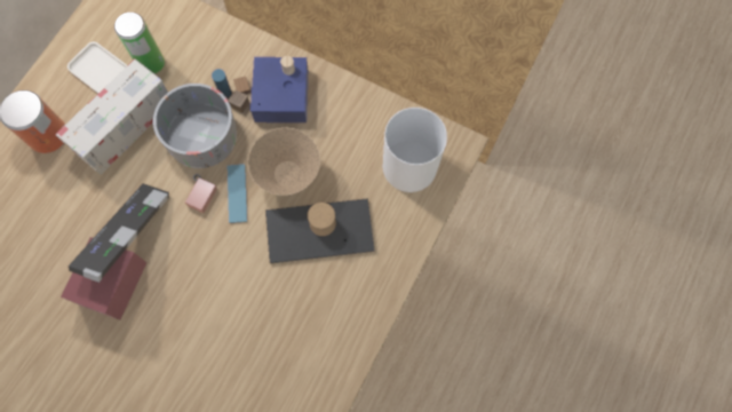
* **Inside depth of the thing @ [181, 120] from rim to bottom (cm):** 7
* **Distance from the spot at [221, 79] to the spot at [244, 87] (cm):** 7
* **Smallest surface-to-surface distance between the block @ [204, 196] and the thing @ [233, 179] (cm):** 2
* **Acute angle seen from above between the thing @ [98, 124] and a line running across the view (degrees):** 51
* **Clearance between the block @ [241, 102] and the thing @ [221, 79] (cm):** 1
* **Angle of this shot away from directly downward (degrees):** 18
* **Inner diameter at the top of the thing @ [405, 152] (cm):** 10
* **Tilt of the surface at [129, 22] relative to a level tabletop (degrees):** 0
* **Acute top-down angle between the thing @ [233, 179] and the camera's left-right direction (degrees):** 85
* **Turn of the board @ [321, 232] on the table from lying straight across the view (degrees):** 7
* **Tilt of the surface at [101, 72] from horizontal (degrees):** 0
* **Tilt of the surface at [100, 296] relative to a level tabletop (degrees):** 0
